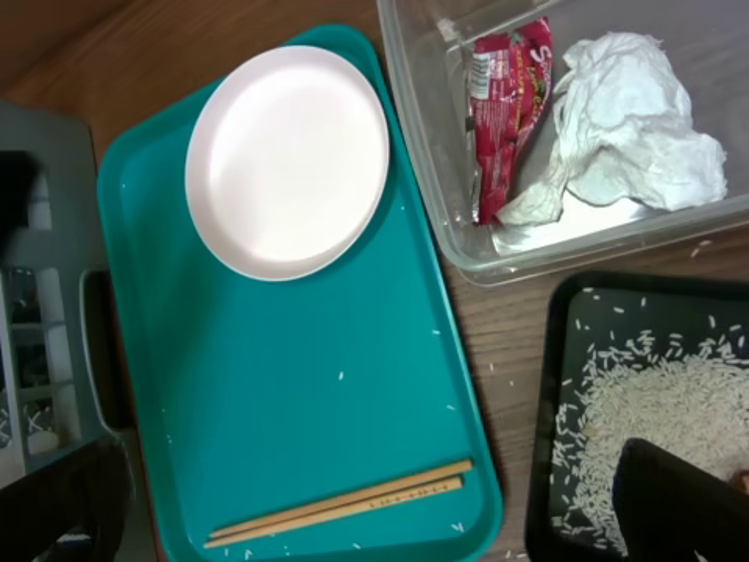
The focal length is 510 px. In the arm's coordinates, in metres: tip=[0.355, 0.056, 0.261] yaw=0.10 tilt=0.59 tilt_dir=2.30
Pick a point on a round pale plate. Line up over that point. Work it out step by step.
Round pale plate: at (289, 161)
Where the gripper would land: (518, 345)
Offset right in the picture ≈ -0.181 m
Offset up in the picture ≈ 0.144 m
Picture right, in the arm's axes = (cos(yaw), sin(yaw)) = (cos(0.10), sin(0.10)) = (0.995, 0.100)
Picture up, in the arm's axes = (-sin(yaw), cos(yaw)) = (-0.100, 0.995)
Move = offset right × picture right + offset up × picture up = -0.181 × (0.995, 0.100) + 0.144 × (-0.100, 0.995) = (-0.194, 0.125) m
Target = tip + move = (0.355, 0.056) + (-0.194, 0.125) = (0.161, 0.181) m
Length of the move = √((-0.194)² + 0.125²) = 0.231 m
Lined up to begin with (within 0.02 m)? 0.231 ≥ 0.02, so no
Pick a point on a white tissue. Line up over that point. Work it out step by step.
White tissue: at (624, 116)
Where the gripper would land: (518, 345)
Offset right in the picture ≈ 0.064 m
Offset up in the picture ≈ 0.134 m
Picture right, in the arm's axes = (cos(yaw), sin(yaw)) = (cos(0.10), sin(0.10)) = (0.995, 0.100)
Picture up, in the arm's axes = (-sin(yaw), cos(yaw)) = (-0.100, 0.995)
Move = offset right × picture right + offset up × picture up = 0.064 × (0.995, 0.100) + 0.134 × (-0.100, 0.995) = (0.050, 0.140) m
Target = tip + move = (0.355, 0.056) + (0.050, 0.140) = (0.405, 0.196) m
Length of the move = √(0.050² + 0.140²) = 0.149 m
Lined up to begin with (within 0.02 m)? 0.149 ≥ 0.02, so no
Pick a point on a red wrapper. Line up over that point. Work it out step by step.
Red wrapper: at (507, 116)
Where the gripper would land: (518, 345)
Offset right in the picture ≈ -0.003 m
Offset up in the picture ≈ 0.150 m
Picture right, in the arm's axes = (cos(yaw), sin(yaw)) = (cos(0.10), sin(0.10)) = (0.995, 0.100)
Picture up, in the arm's axes = (-sin(yaw), cos(yaw)) = (-0.100, 0.995)
Move = offset right × picture right + offset up × picture up = -0.003 × (0.995, 0.100) + 0.150 × (-0.100, 0.995) = (-0.018, 0.149) m
Target = tip + move = (0.355, 0.056) + (-0.018, 0.149) = (0.337, 0.205) m
Length of the move = √((-0.018)² + 0.149²) = 0.150 m
Lined up to begin with (within 0.02 m)? 0.150 ≥ 0.02, so no
